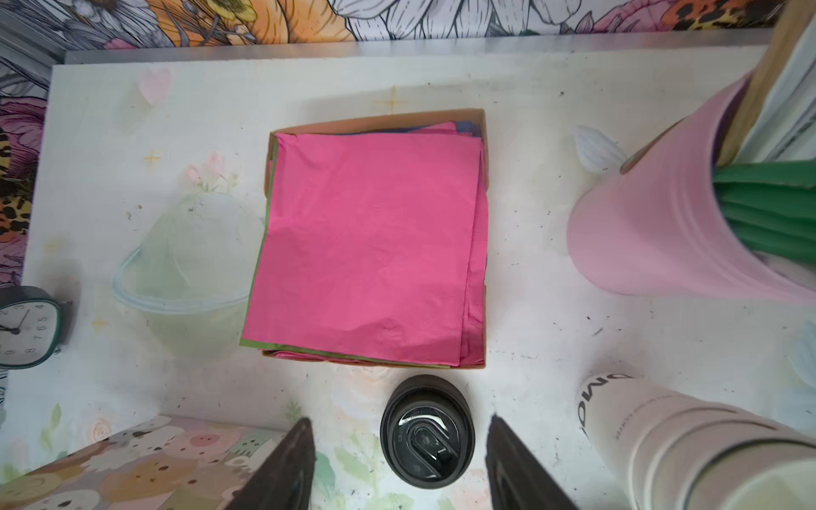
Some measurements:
Wider than 130mm? I mean the pink napkin at (369, 285). Answer: yes
How far off is the pink napkin at (369, 285) from whoever took this picture? Reply in plain English. Answer: From the look of it, the pink napkin at (369, 285) is 274mm from the camera.
Give the depth of the lid at (426, 427) relative to the camera. Reply in plain English. Answer: In this image, the depth of the lid at (426, 427) is roughly 261mm.
